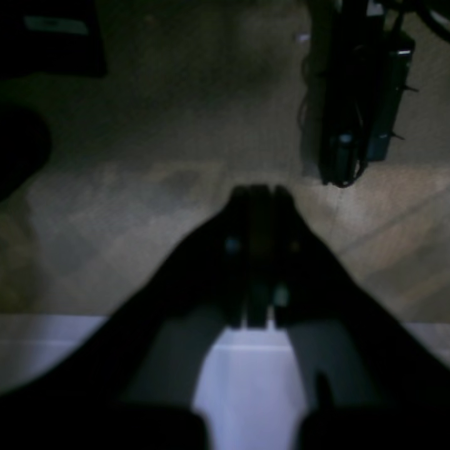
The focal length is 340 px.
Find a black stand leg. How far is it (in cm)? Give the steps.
Pixel: (359, 94)
Opposite edges: (325, 90), (400, 98)
Apparent span = sqrt((400 - 325)^2 + (98 - 90)^2) = 75 px
True span ≈ 12.3 cm
Distance from the camera = focal length * true span / apparent span = 340 * 12.3 / 75 = 55.8 cm
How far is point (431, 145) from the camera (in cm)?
67.6
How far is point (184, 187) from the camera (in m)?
0.76
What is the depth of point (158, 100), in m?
0.63
